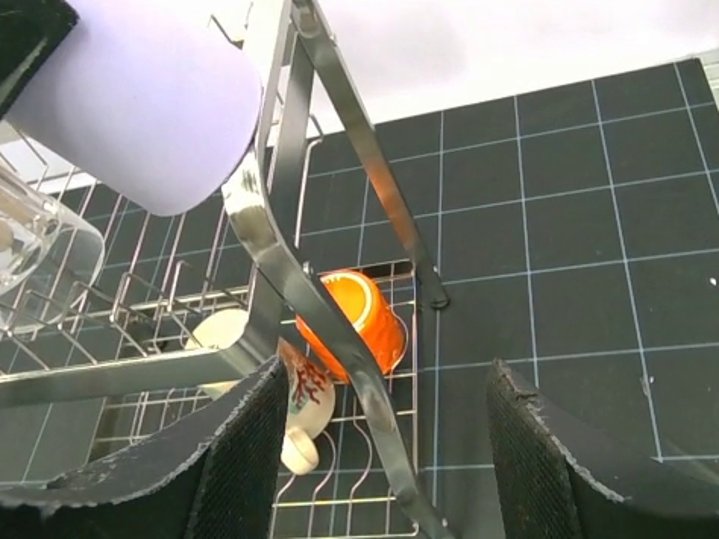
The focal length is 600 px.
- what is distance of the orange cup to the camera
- 55.9cm.
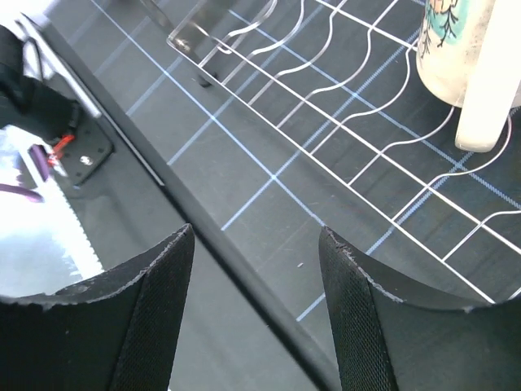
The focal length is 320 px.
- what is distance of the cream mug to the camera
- 17.6cm.
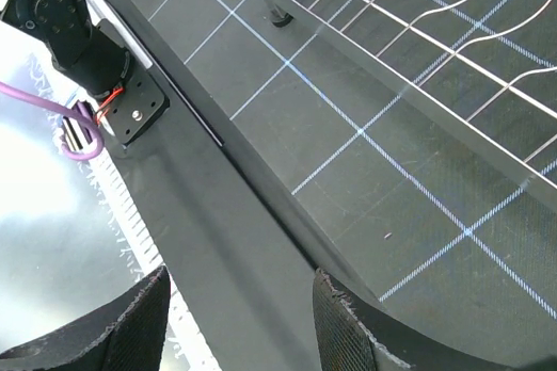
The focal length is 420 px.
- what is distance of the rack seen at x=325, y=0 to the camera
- 36.9cm.
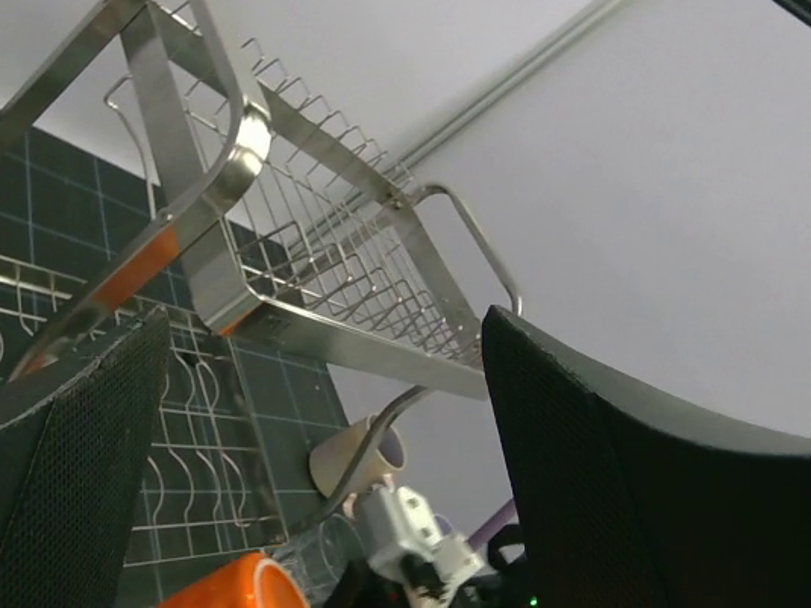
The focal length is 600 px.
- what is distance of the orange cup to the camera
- 32.3cm.
